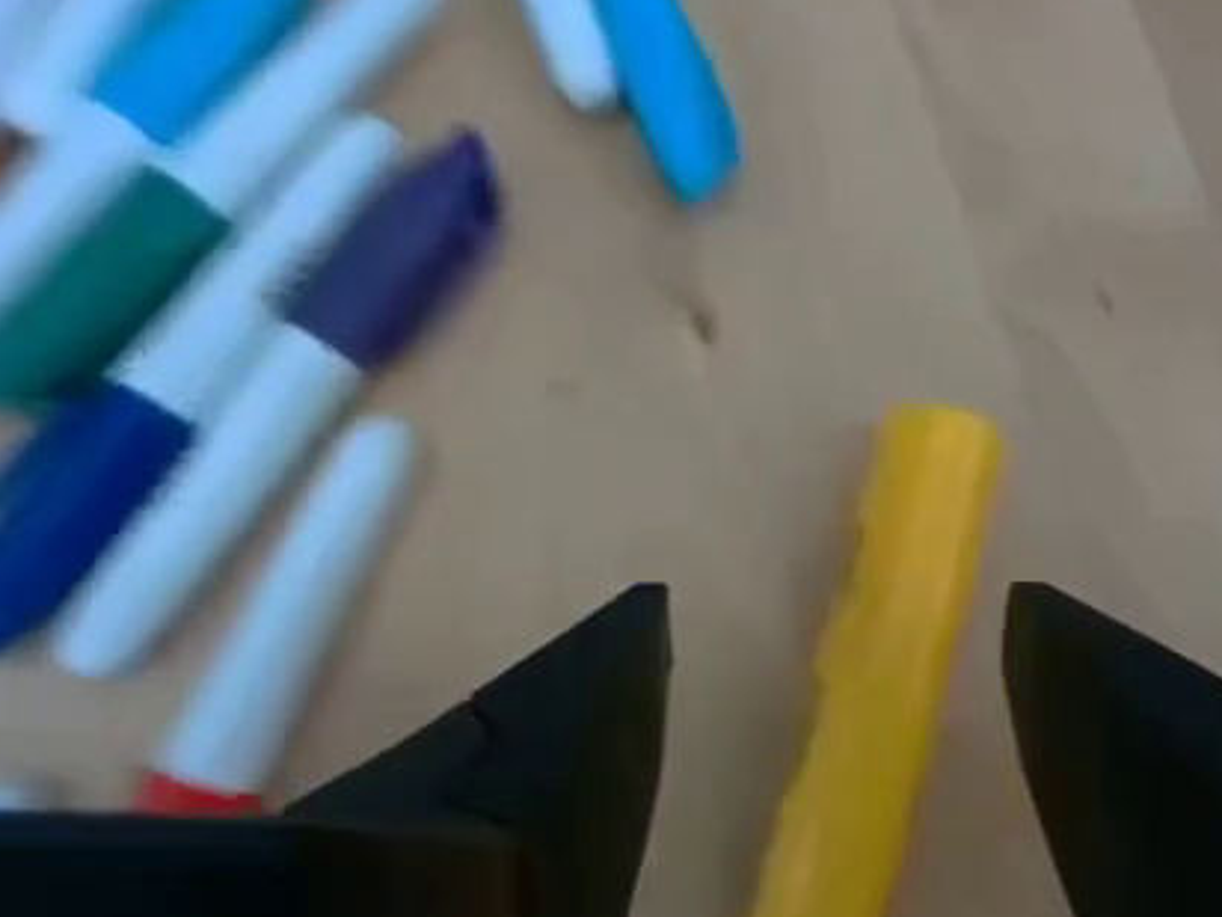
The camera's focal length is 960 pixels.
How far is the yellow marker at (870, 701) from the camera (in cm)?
13.2
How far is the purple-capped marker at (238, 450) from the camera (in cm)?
12.7
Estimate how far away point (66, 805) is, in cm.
11.9
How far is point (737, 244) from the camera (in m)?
0.155
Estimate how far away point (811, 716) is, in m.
0.137
